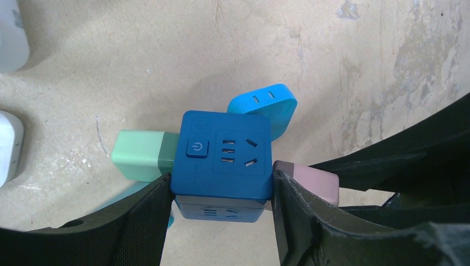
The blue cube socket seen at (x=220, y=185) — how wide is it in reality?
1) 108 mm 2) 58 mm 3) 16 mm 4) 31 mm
2
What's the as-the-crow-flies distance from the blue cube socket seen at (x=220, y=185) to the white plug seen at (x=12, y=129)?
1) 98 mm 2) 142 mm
2
